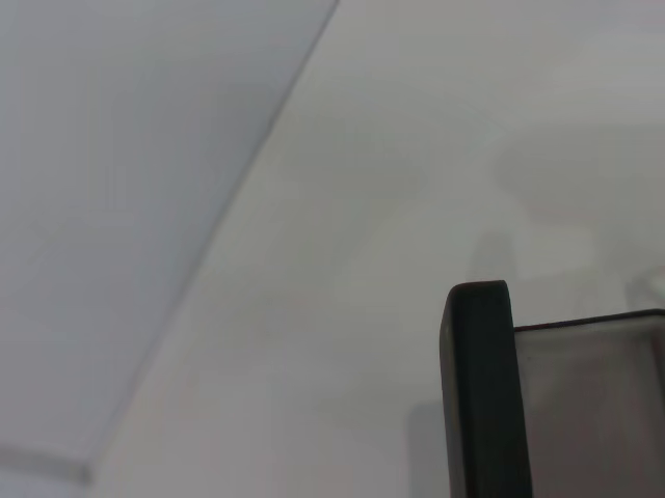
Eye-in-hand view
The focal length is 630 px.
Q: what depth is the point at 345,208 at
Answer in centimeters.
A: 42.3
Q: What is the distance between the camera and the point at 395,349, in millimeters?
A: 377
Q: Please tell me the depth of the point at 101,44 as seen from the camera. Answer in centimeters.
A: 33.7
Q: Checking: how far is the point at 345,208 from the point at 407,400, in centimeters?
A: 13.4
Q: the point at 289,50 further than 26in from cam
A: no
